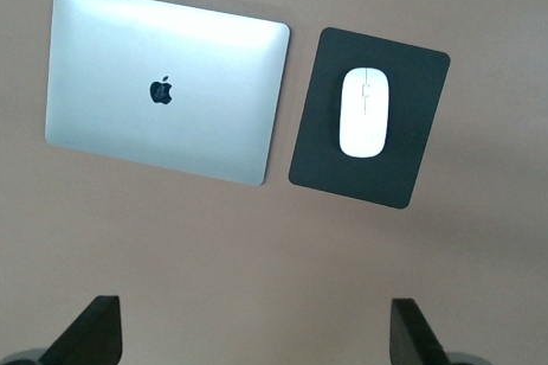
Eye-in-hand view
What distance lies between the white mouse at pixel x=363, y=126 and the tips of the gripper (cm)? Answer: Around 42 centimeters
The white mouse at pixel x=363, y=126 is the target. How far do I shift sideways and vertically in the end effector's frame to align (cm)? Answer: Right 11 centimeters / up 5 centimeters
